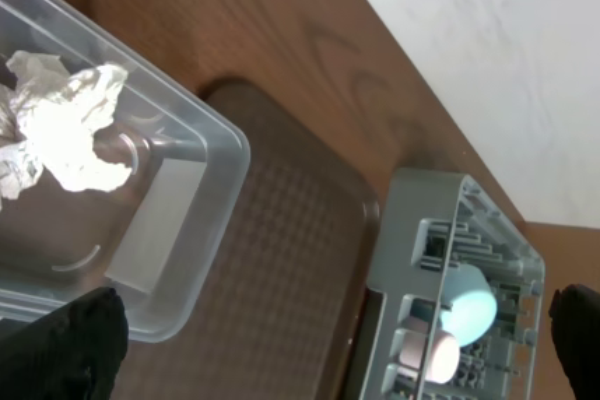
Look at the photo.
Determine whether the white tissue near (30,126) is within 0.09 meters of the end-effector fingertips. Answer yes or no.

no

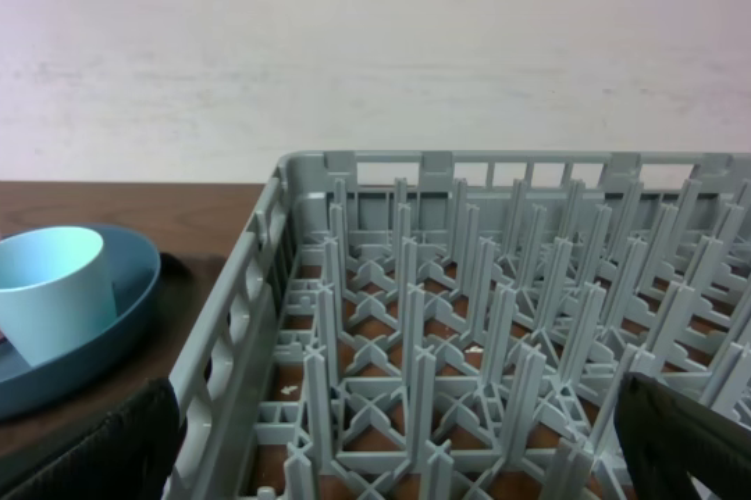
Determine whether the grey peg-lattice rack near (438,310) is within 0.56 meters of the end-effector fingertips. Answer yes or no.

yes

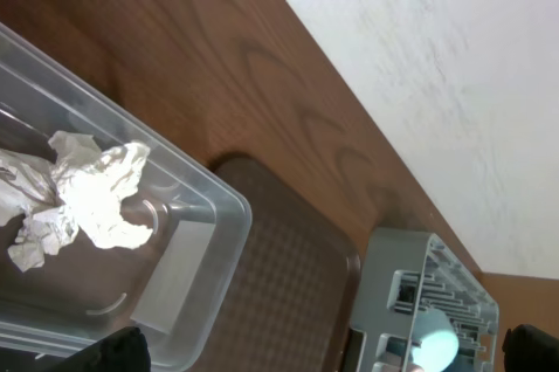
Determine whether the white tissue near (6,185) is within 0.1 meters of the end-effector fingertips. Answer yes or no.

no

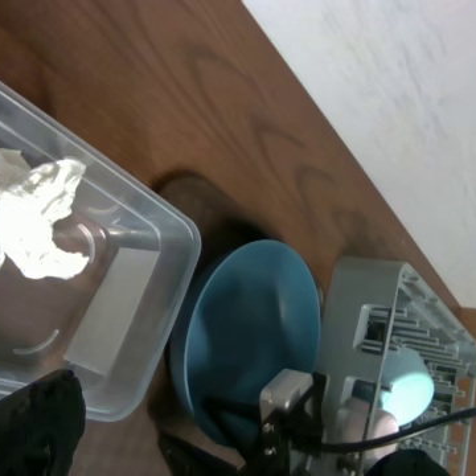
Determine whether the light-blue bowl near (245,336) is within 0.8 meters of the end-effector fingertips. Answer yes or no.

yes

